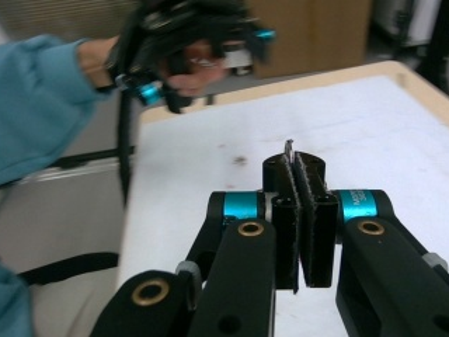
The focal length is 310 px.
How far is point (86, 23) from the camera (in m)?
1.898
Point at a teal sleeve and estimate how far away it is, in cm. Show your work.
Pixel: (31, 97)
Edge pixels: (15, 42), (39, 169)
Size in pixels = √((39 - 15)² + (169 - 42)²) = 129 px
Actual size ≈ 14.6 cm
Depth = focal length × actual size / size in pixels = 310 × 14.6 / 129 = 35.1 cm
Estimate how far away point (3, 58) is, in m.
0.318
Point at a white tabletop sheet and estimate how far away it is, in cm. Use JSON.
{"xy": [355, 122], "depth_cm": 52.4}
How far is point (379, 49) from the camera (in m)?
2.173
